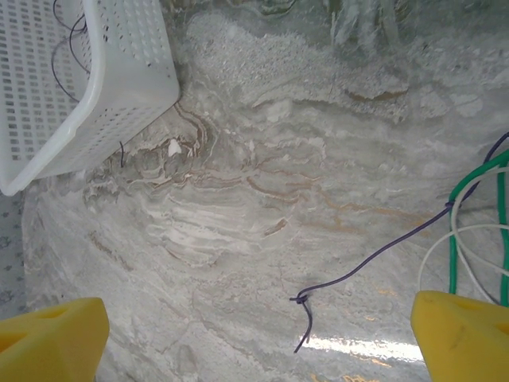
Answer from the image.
Query: What horizontal direction, left or right, takes the white basket at (119, 45) to the small knot at (301, 298) in this picture?
Result: right
Query: To get to the small knot at (301, 298), what vertical direction in the photo does the white basket at (119, 45) need to move in?
Result: down
Query: Would advancing the gripper 41 centimetres along its pointing direction carry the fingertips beyond the point level with the white basket at (119, 45)?
Result: yep
